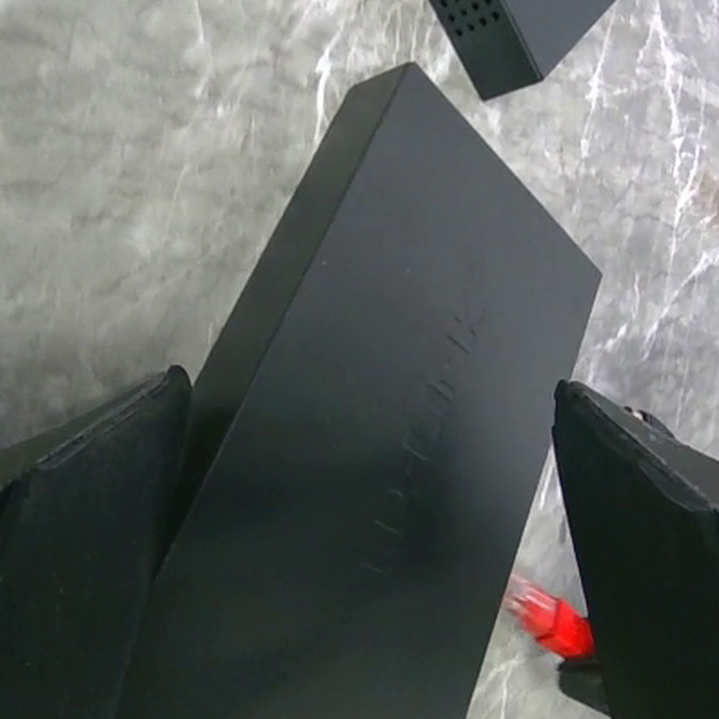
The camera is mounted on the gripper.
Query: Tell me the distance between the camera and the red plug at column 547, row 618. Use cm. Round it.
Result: 22 cm
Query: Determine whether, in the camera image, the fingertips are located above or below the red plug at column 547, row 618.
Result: above
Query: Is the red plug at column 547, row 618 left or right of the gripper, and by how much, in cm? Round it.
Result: right: 5 cm
